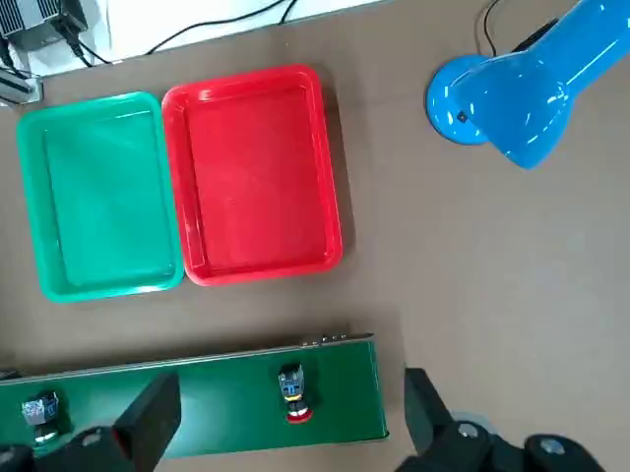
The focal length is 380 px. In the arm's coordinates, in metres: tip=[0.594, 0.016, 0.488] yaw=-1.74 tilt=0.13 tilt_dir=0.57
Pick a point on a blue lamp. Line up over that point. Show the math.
Blue lamp: pixel (510, 100)
Where the gripper would land: (338, 265)
Offset right in the picture ≈ 0.155 m
Offset up in the picture ≈ 0.163 m
Picture right, in the arm's axes = (cos(yaw), sin(yaw)) = (cos(-1.74), sin(-1.74)) = (-0.168, -0.986)
Picture up, in the arm's axes = (-sin(yaw), cos(yaw)) = (0.986, -0.168)
Move = offset right * picture right + offset up * picture up = 0.155 * (-0.168, -0.986) + 0.163 * (0.986, -0.168) = (0.135, -0.180) m
Target = tip + move = (0.594, 0.016) + (0.135, -0.180) = (0.729, -0.164) m
Length of the move = sqrt(0.135^2 + (-0.180)^2) = 0.225 m
Lined up before the move (within 0.02 m)? 0.225 >= 0.02, so no
